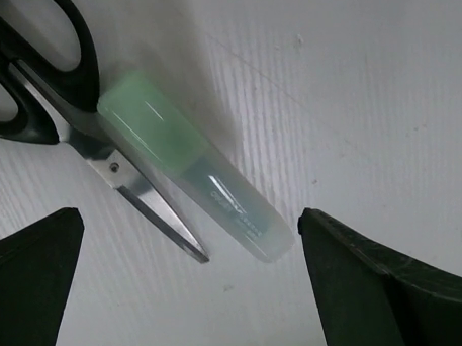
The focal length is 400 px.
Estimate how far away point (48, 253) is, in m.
0.117
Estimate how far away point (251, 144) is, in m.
0.188
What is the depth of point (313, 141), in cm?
19.3
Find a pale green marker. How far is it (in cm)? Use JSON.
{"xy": [193, 165], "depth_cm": 17.0}
